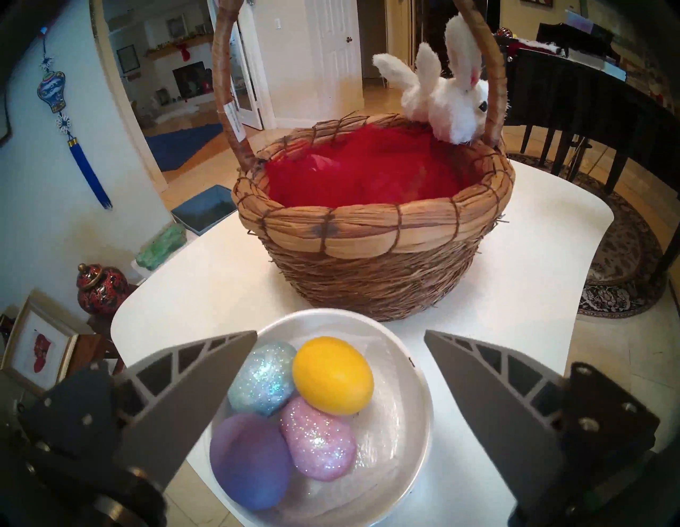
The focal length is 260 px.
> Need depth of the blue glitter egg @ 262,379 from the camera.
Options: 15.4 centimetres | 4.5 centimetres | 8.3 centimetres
15.4 centimetres
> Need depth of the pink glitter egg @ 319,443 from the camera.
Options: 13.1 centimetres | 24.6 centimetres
13.1 centimetres
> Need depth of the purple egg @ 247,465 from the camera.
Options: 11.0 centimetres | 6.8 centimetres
11.0 centimetres
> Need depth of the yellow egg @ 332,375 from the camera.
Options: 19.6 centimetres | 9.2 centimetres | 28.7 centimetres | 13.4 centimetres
13.4 centimetres
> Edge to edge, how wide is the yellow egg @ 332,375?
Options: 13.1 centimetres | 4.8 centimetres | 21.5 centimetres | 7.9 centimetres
4.8 centimetres
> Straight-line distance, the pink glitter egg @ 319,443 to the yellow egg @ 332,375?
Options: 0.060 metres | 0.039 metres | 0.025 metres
0.039 metres
